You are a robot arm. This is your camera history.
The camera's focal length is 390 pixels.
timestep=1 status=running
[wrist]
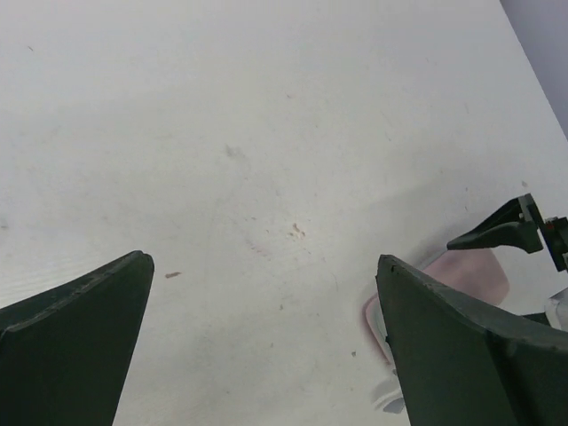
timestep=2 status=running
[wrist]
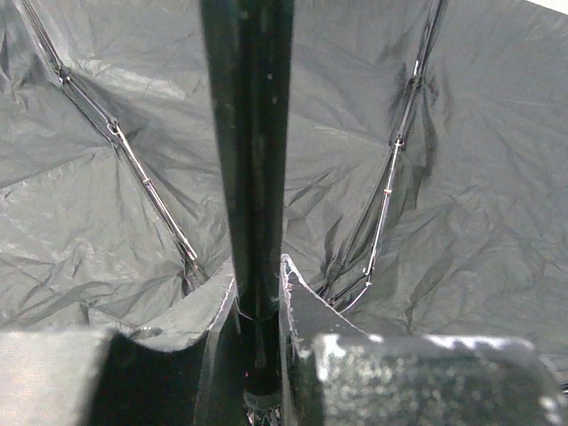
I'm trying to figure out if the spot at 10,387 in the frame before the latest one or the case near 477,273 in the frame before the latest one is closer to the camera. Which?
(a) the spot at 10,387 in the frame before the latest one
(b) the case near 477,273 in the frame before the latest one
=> a
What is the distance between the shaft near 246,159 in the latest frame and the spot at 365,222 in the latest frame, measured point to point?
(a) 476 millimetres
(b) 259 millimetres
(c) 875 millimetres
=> b
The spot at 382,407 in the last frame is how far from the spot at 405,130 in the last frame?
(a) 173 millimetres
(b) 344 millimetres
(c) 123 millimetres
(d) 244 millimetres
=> b
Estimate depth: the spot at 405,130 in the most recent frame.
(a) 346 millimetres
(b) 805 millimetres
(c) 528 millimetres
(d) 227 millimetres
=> a
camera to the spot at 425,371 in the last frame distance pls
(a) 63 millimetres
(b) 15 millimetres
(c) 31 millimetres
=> c
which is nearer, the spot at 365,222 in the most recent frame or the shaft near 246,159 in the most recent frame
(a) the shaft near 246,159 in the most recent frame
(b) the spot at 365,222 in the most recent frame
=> a
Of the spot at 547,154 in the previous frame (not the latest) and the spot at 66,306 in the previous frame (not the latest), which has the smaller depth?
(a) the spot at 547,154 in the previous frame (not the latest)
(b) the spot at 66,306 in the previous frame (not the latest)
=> b
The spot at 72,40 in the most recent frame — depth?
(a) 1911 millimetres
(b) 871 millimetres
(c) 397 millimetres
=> c
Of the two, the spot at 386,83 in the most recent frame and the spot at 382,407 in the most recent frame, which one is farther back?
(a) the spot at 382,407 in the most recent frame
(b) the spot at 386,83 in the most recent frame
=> b
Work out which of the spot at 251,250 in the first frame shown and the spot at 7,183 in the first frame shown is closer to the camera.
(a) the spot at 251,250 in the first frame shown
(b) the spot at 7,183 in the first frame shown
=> b
